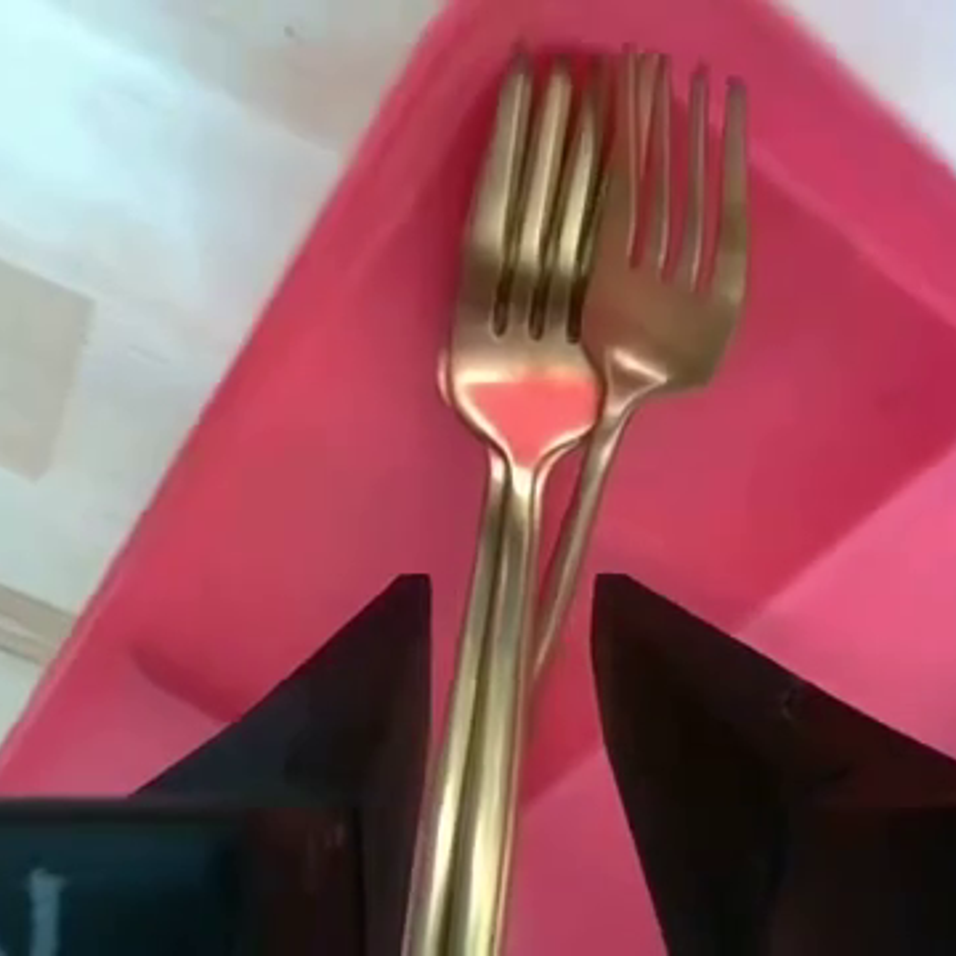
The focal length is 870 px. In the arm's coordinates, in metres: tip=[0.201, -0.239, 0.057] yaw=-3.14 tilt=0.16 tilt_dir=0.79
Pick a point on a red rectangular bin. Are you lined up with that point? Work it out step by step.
Red rectangular bin: at (880, 535)
Where the gripper would land: (538, 521)
Gap right in the image ≈ 0.070 m
Gap up in the image ≈ -0.024 m
Image right, in the arm's axes = (cos(yaw), sin(yaw)) = (cos(-3.14), sin(-3.14)) = (-1.000, -0.002)
Image up, in the arm's axes = (-sin(yaw), cos(yaw)) = (0.002, -1.000)
Move = gap right × image right + gap up × image up = 0.070 × (-1.000, -0.002) + (-0.024) × (0.002, -1.000) = (-0.070, 0.024) m
Target = tip + move = (0.201, -0.239) + (-0.070, 0.024) = (0.131, -0.215) m
Length of the move = √((-0.070)² + 0.024²) = 0.074 m
Lined up (within 0.02 m)? 0.074 ≥ 0.02, so no
